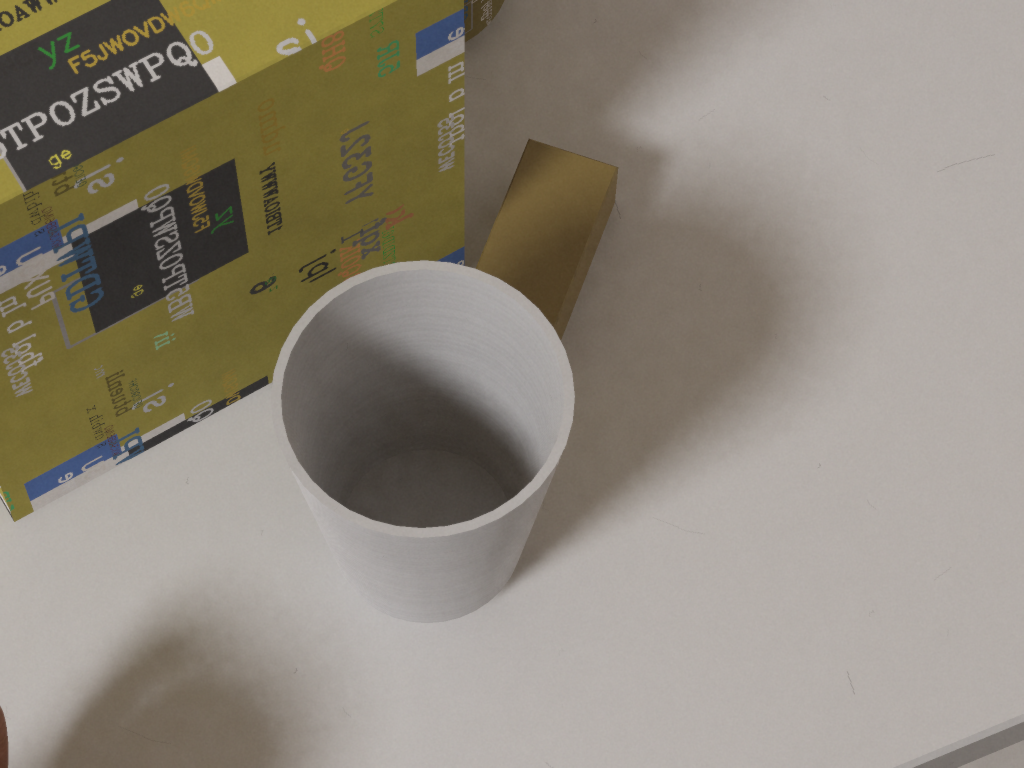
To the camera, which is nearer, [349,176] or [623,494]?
[349,176]

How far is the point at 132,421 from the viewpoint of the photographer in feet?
3.05

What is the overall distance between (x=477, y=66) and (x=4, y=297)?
0.845ft

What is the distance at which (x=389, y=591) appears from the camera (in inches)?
35.33

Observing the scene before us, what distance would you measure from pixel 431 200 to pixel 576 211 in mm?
66

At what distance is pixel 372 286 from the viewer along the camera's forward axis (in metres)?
0.86

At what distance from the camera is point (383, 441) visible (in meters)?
0.94

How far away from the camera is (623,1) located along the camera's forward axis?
1.03m

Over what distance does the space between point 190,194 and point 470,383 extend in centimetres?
12.8

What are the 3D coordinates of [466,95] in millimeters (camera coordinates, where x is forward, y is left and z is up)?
(1014, 16, 102)

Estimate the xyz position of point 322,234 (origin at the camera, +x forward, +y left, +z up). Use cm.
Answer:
(89.5, 5.9, 4.7)

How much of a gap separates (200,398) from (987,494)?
262mm

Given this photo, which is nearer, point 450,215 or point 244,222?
point 244,222

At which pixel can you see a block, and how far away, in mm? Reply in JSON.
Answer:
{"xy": [550, 227], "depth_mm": 962}

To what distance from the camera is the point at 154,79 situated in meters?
0.79

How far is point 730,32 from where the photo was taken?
102.6 cm

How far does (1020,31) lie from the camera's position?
3.372ft
